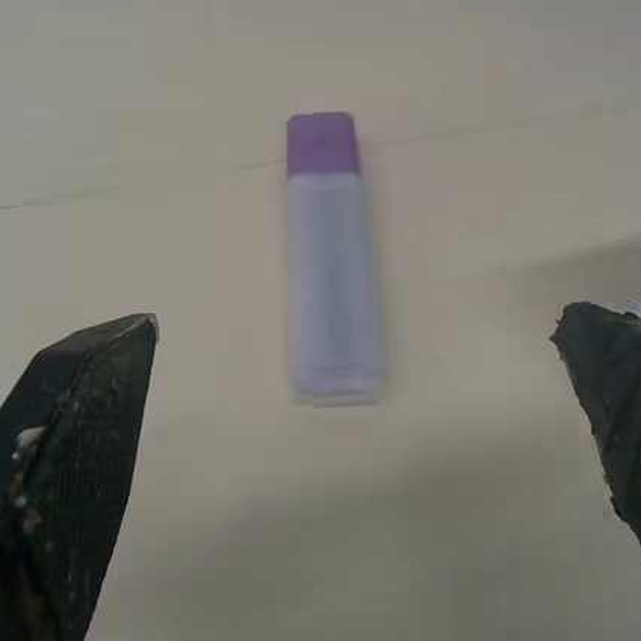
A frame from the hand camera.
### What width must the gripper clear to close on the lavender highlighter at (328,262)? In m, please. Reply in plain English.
0.029 m or so.

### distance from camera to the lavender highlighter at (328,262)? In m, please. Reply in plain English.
0.193 m, roughly.

